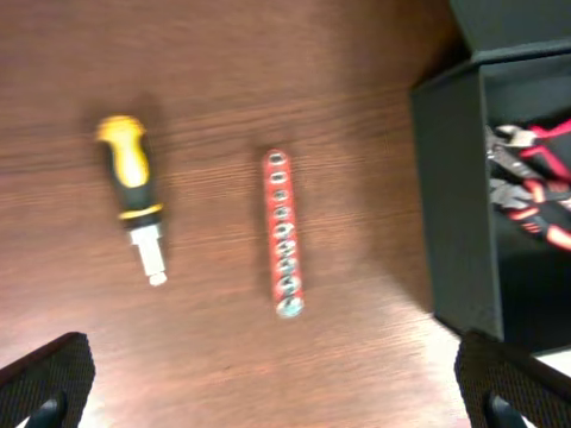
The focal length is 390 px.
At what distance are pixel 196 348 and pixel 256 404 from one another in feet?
0.22

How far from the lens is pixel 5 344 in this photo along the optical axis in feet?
0.91

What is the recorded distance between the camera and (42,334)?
279 millimetres

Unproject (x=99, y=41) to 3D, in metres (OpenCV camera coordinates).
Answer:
(-0.129, -0.120, 0.262)

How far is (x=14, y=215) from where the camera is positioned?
0.27m

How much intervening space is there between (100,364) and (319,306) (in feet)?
0.56

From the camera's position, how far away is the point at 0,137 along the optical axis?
0.857ft

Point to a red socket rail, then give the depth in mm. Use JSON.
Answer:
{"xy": [281, 232], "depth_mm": 283}

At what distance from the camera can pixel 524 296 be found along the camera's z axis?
12.67 inches

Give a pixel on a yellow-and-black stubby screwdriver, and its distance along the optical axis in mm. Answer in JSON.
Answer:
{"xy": [133, 189], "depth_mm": 248}

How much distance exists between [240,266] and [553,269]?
25.8 centimetres

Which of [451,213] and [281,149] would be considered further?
[281,149]

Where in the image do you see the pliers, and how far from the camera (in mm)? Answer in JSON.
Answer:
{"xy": [556, 165], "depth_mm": 299}

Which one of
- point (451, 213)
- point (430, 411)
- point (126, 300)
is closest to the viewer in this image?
point (451, 213)

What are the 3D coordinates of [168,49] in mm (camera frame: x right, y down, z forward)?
(-82, -116, 268)

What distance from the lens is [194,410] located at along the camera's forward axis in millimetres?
300

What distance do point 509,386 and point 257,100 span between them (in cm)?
24.3

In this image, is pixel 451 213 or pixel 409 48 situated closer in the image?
pixel 451 213

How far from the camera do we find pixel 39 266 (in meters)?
0.27

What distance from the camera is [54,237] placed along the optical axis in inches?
10.73
